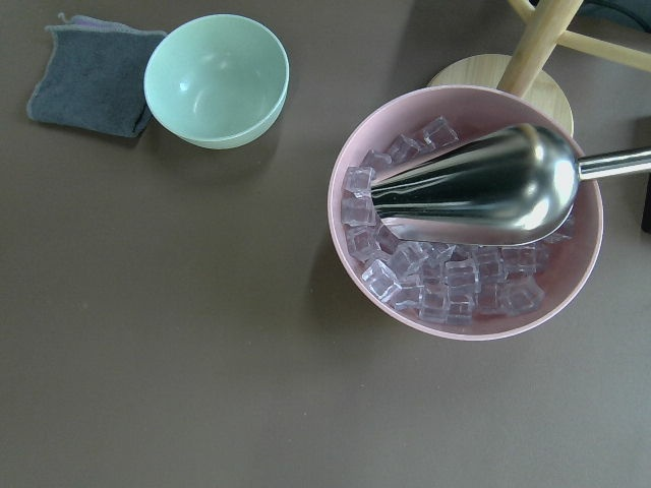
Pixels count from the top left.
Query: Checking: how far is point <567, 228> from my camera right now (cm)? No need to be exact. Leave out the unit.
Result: 36
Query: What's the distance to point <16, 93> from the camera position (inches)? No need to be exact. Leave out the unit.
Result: 20
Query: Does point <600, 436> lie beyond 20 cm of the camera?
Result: yep
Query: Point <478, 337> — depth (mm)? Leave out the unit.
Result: 318
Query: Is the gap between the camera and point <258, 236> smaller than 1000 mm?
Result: yep
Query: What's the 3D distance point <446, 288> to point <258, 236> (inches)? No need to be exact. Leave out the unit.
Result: 7
